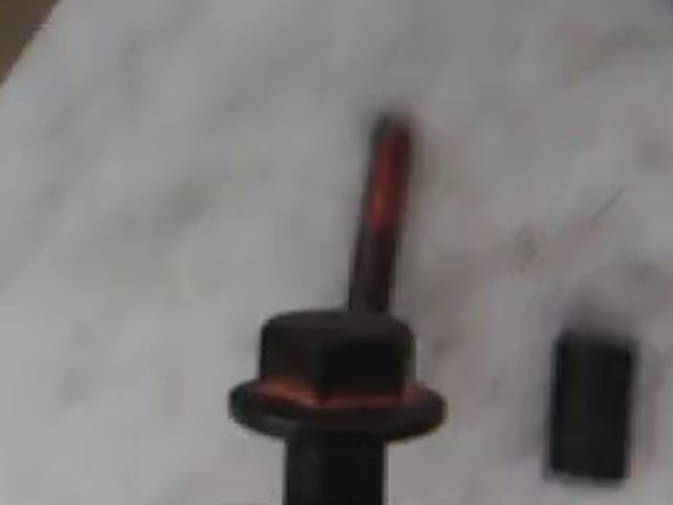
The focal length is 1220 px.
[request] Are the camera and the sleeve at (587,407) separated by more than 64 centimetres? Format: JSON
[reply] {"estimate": false}
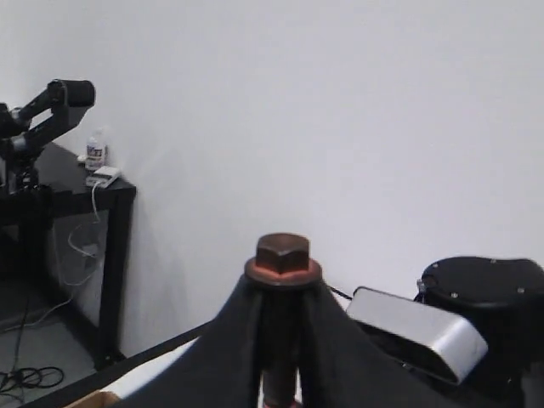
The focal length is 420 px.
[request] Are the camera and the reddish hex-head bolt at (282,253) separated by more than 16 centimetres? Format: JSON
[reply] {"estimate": false}
